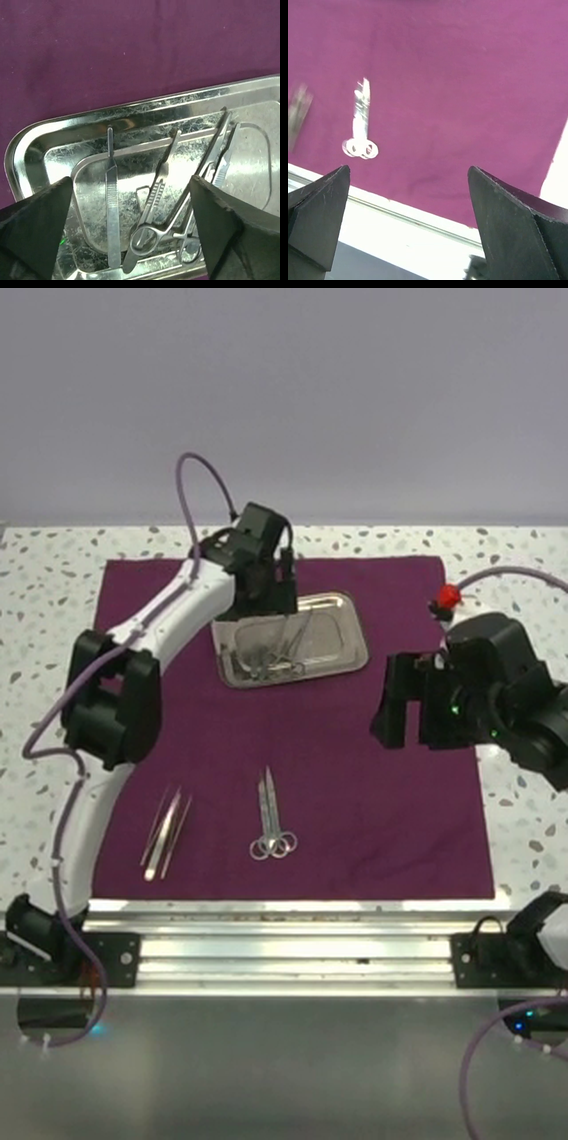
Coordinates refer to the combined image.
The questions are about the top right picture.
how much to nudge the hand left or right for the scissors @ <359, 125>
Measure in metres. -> Left 0.090 metres
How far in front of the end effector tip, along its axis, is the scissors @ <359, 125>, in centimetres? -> About 20.5 centimetres
